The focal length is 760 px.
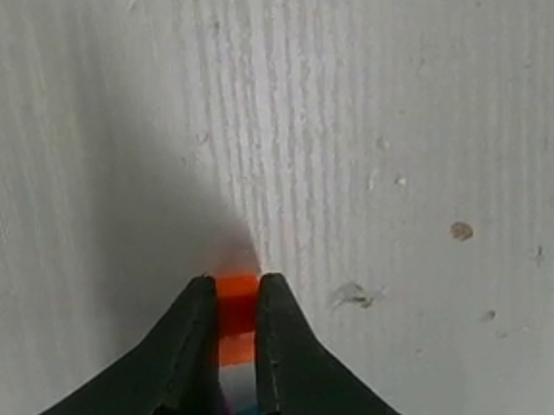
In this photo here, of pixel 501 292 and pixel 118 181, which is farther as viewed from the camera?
pixel 501 292

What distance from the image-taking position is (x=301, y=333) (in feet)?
0.36

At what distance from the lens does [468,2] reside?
14.8 centimetres

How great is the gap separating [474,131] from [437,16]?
0.086 ft

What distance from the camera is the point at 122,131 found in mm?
139

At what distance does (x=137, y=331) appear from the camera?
15.4cm

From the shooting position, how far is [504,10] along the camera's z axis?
5.95 inches

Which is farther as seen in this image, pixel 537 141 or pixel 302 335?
pixel 537 141

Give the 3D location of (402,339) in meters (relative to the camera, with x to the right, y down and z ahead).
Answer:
(0.029, 0.030, 0.174)

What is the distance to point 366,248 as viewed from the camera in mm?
162

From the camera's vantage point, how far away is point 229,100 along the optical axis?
142 millimetres

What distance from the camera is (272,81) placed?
0.14m

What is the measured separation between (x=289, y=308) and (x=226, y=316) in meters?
0.01

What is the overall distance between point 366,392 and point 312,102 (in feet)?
0.24

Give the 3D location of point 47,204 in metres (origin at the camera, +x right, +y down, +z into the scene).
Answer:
(-0.042, -0.001, 0.140)

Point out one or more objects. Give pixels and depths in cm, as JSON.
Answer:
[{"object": "tiny orange-red lego", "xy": [237, 294], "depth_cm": 12.9}]

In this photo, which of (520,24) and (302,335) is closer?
(302,335)
